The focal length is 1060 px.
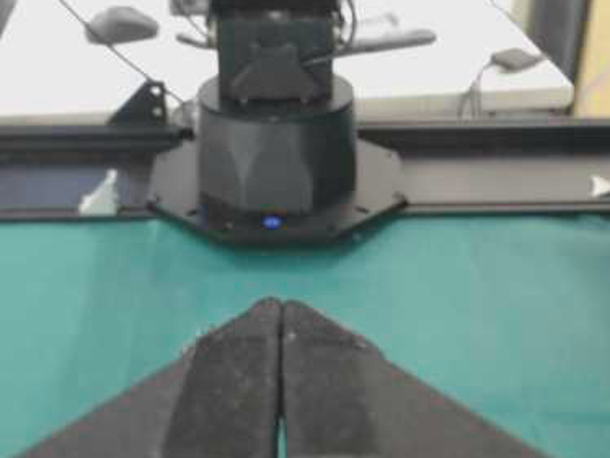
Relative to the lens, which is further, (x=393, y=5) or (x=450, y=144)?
(x=393, y=5)

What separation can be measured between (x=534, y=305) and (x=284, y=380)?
23.98 inches

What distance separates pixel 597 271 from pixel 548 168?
18.2cm

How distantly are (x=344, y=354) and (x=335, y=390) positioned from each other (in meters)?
0.01

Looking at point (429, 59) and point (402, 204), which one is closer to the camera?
point (402, 204)

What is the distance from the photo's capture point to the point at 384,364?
0.12 meters

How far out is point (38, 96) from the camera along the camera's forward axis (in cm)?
107.1

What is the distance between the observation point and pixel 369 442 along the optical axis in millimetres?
100

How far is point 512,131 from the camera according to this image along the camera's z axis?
96.3 centimetres

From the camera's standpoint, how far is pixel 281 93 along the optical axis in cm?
75.9

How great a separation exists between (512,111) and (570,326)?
1.551 feet

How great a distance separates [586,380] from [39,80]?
700 millimetres

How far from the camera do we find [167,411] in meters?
0.11

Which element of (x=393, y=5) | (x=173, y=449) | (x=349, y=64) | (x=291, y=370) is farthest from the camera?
(x=393, y=5)

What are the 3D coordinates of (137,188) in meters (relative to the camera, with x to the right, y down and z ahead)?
(-0.137, -0.033, 0.871)

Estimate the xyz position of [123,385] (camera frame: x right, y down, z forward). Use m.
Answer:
(-0.109, 0.094, 0.628)

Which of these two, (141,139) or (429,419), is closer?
(429,419)

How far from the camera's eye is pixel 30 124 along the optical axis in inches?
37.45

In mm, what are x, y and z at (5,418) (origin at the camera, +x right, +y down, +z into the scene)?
(-172, 108, 599)

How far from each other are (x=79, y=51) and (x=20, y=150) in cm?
29.2

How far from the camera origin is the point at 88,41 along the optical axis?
1.23m

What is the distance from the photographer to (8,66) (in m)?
1.15

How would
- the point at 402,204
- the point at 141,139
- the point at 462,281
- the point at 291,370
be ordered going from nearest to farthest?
the point at 291,370 → the point at 462,281 → the point at 402,204 → the point at 141,139
